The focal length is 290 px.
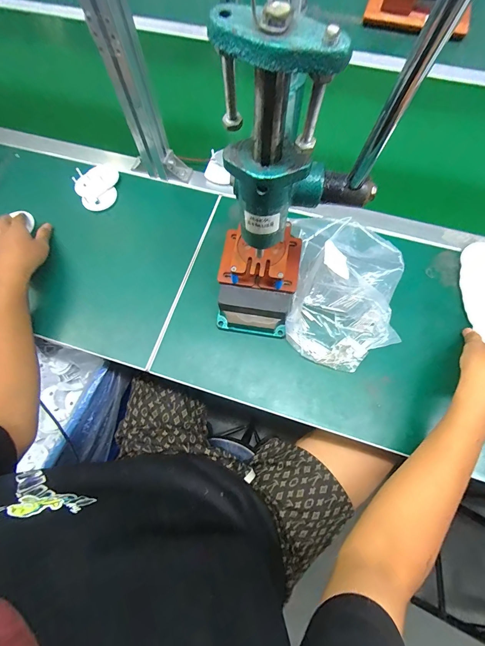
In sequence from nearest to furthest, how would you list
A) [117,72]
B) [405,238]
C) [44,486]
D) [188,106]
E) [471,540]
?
[44,486] < [117,72] < [405,238] < [188,106] < [471,540]

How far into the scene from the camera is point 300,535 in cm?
50.0

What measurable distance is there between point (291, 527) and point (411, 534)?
0.811 ft

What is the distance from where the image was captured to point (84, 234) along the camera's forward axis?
1.783ft

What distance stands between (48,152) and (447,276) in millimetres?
767

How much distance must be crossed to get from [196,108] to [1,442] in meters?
0.829

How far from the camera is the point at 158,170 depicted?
1.829 ft

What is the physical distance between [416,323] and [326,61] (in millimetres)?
404

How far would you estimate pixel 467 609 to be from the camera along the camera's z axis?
908 mm

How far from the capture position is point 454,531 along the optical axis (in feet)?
3.376

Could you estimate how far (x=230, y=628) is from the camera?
0.689 feet

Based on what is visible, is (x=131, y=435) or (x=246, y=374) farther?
(x=131, y=435)

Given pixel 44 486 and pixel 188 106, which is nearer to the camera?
pixel 44 486

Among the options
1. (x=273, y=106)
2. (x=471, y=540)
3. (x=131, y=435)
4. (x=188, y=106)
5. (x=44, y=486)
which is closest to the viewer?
(x=273, y=106)

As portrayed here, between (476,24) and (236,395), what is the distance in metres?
0.955

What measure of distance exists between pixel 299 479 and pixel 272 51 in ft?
1.919

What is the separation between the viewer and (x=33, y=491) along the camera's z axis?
0.961ft

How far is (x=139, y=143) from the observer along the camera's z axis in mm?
502

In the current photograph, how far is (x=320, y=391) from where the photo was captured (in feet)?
1.384

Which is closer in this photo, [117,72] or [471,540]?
[117,72]

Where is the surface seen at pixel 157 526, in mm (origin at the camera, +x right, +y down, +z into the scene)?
(-85, 203, 290)

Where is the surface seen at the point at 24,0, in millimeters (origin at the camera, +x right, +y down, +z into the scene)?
(-503, -744, 669)

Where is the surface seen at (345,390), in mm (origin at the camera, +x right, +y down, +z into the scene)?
(148, 97, 418)
